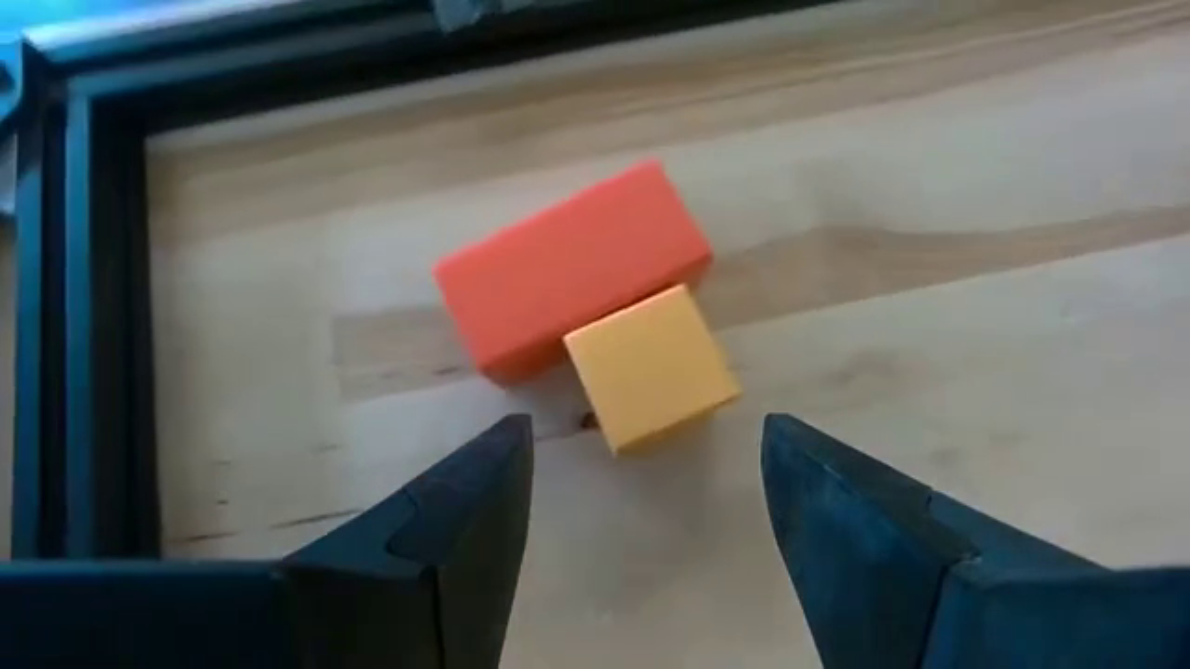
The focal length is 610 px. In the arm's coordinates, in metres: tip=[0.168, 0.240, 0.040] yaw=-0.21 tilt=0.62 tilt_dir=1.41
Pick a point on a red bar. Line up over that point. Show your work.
Red bar: at (571, 266)
Where the gripper would land: (645, 463)
Error right in the picture ≈ -0.017 m
Error up in the picture ≈ 0.043 m
Picture right, in the arm's axes = (cos(yaw), sin(yaw)) = (cos(-0.21), sin(-0.21)) = (0.978, -0.208)
Picture up, in the arm's axes = (-sin(yaw), cos(yaw)) = (0.208, 0.978)
Move = error right × picture right + error up × picture up = -0.017 × (0.978, -0.208) + 0.043 × (0.208, 0.978) = (-0.008, 0.046) m
New position = tip + move = (0.168, 0.240) + (-0.008, 0.046) = (0.160, 0.286) m
Distance to move = √((-0.008)² + 0.046²) = 0.047 m
Lined up before moving (within 0.02 m)? 0.047 ≥ 0.02, so no
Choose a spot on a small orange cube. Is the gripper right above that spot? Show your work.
Small orange cube: at (649, 368)
Where the gripper would land: (645, 463)
Error right in the picture ≈ 0.000 m
Error up in the picture ≈ 0.018 m
Picture right, in the arm's axes = (cos(yaw), sin(yaw)) = (cos(-0.21), sin(-0.21)) = (0.978, -0.208)
Picture up, in the arm's axes = (-sin(yaw), cos(yaw)) = (0.208, 0.978)
Move = error right × picture right + error up × picture up = 0.000 × (0.978, -0.208) + 0.018 × (0.208, 0.978) = (0.004, 0.018) m
New position = tip + move = (0.168, 0.240) + (0.004, 0.018) = (0.172, 0.258) m
Distance to move = √(0.004² + 0.018²) = 0.018 m
Lined up (within 0.02 m)? 0.018 < 0.02, so yes
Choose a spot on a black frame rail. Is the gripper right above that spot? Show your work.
Black frame rail: at (77, 318)
Where the gripper would land: (645, 463)
Error right in the picture ≈ -0.148 m
Error up in the picture ≈ 0.036 m
Picture right, in the arm's axes = (cos(yaw), sin(yaw)) = (cos(-0.21), sin(-0.21)) = (0.978, -0.208)
Picture up, in the arm's axes = (-sin(yaw), cos(yaw)) = (0.208, 0.978)
Move = error right × picture right + error up × picture up = -0.148 × (0.978, -0.208) + 0.036 × (0.208, 0.978) = (-0.137, 0.066) m
New position = tip + move = (0.168, 0.240) + (-0.137, 0.066) = (0.031, 0.306) m
Distance to move = √((-0.137)² + 0.066²) = 0.152 m
Lined up (within 0.02 m)? 0.152 ≥ 0.02, so no
